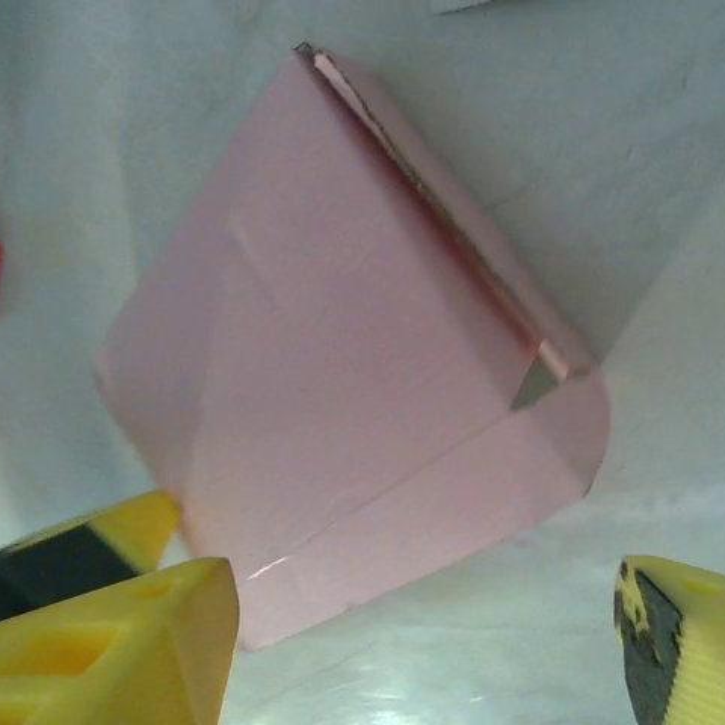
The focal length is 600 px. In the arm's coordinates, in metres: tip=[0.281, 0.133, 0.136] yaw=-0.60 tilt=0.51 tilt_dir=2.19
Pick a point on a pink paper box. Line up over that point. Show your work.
Pink paper box: pixel (363, 401)
Where the gripper would land: (555, 425)
Offset right in the picture ~ -0.061 m
Offset up in the picture ~ -0.003 m
Picture right, in the arm's axes = (cos(yaw), sin(yaw)) = (cos(-0.60), sin(-0.60)) = (0.825, -0.565)
Picture up, in the arm's axes = (-sin(yaw), cos(yaw)) = (0.565, 0.825)
Move = offset right * picture right + offset up * picture up = -0.061 * (0.825, -0.565) + (-0.003) * (0.565, 0.825) = (-0.052, 0.032) m
Goal = tip + move = (0.281, 0.133) + (-0.052, 0.032) = (0.229, 0.165) m
Distance to move = sqrt((-0.052)**2 + 0.032**2) = 0.061 m
Lined up before moving (within 0.02 m)? 0.061 >= 0.02, so no
